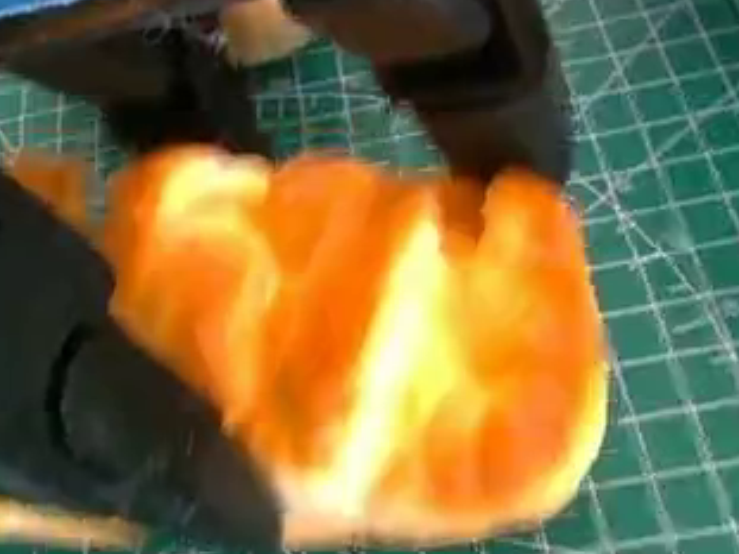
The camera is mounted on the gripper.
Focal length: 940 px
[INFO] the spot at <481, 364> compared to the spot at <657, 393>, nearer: The spot at <481, 364>.
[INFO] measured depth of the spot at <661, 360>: 165 mm.
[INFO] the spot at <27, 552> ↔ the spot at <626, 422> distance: 106 mm.
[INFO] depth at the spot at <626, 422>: 161 mm.
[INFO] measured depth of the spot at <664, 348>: 166 mm.
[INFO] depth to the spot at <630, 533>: 153 mm.
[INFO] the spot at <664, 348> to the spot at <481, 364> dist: 50 mm.
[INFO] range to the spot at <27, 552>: 166 mm.
